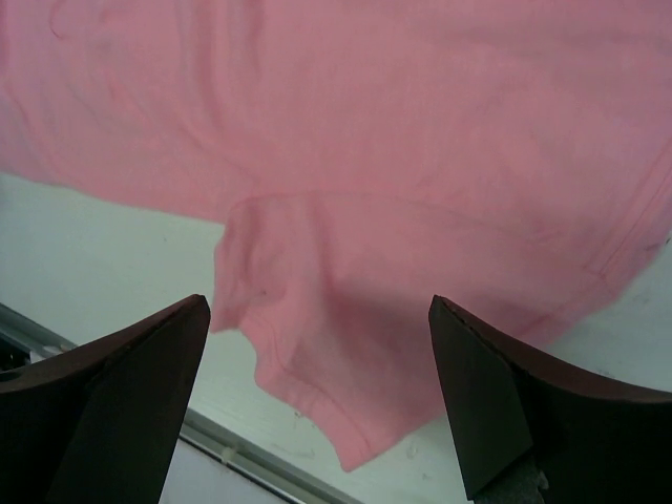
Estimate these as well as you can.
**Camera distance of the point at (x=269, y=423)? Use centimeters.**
approx. 29.2 centimeters

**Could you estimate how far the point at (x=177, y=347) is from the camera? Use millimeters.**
approx. 119 millimeters

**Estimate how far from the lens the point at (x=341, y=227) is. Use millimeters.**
approx. 231 millimeters

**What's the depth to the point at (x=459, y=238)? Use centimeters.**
approx. 20.3 centimeters

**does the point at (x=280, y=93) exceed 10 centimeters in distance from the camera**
yes

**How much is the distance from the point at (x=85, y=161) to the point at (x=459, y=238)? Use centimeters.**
approx. 28.8 centimeters

